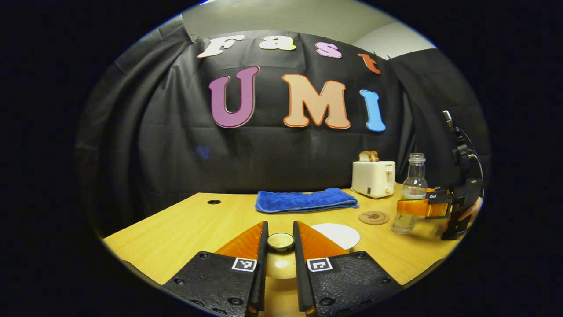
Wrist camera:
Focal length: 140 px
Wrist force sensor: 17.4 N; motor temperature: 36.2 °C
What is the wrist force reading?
17.4 N
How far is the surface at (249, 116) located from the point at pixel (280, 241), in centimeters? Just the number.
54.0
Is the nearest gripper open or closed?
The gripper is partly open, with a gap between its fingers.
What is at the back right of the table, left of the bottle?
A white toaster
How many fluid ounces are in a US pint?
There are 16 US fluid ounces in a US pint.
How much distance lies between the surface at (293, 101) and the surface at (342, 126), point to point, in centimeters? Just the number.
27.2
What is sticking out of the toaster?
Slices of bread
